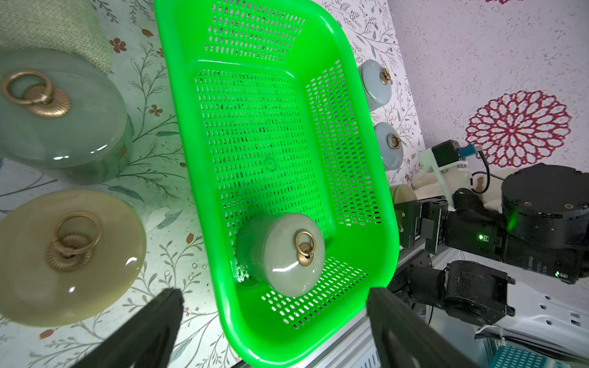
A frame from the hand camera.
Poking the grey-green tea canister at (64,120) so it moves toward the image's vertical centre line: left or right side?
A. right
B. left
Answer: B. left
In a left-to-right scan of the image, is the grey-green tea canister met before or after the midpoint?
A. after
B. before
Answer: B. before
